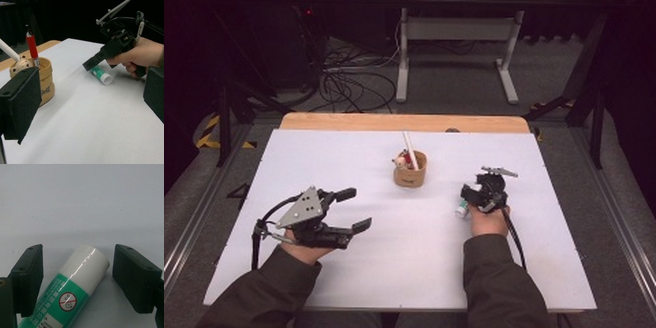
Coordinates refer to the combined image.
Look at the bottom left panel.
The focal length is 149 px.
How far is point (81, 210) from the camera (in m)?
0.14
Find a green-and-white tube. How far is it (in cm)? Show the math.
Location: (78, 284)
Edges: (51, 283), (82, 307)
Span in pixels = √((82 − 51)² + (307 − 283)²) = 39 px
True span ≈ 2.3 cm
Distance = focal length × true span / span in pixels = 149 × 2.3 / 39 = 8.8 cm
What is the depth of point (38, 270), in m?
0.08
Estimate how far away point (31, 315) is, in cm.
7.7
